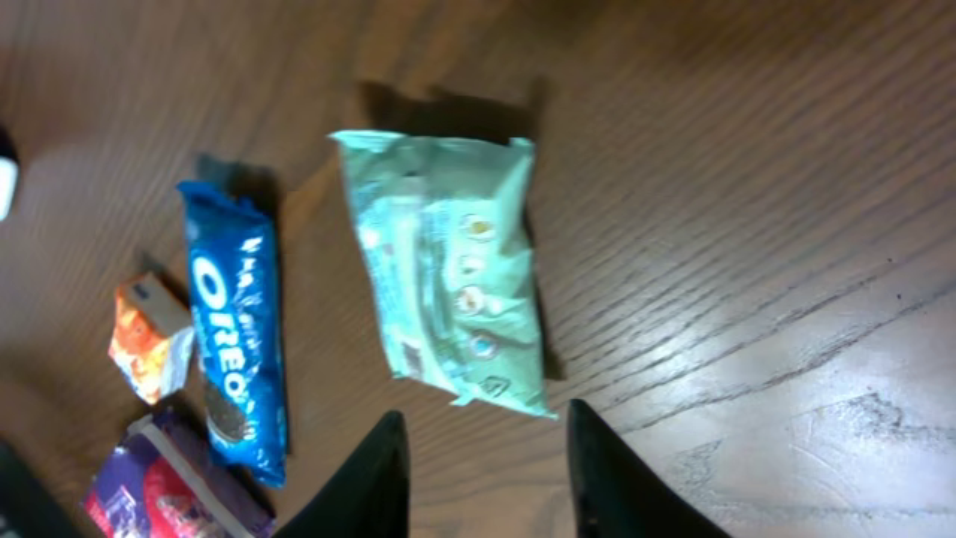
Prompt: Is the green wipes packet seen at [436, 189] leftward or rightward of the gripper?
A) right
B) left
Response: B

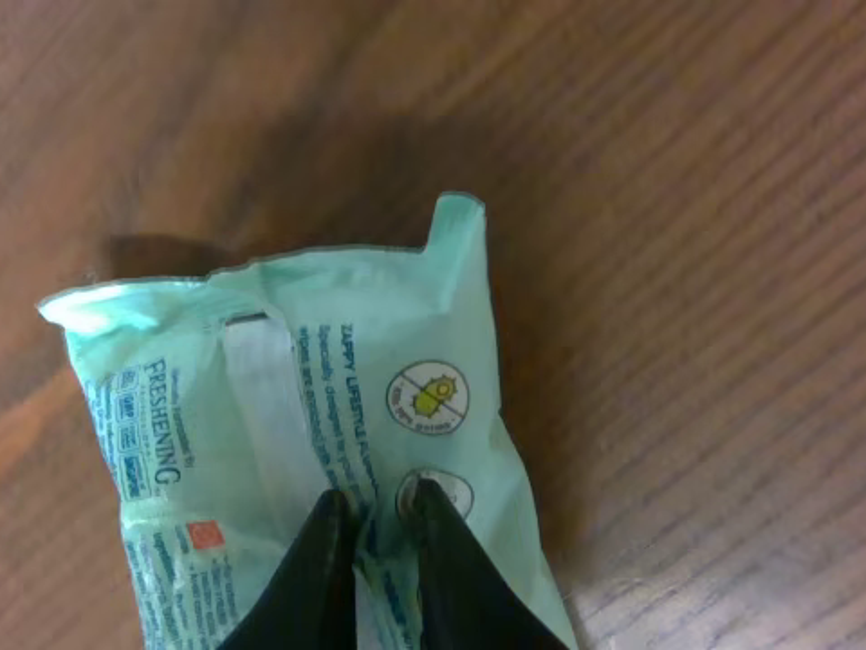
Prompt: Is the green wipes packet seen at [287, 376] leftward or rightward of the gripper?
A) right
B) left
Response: B

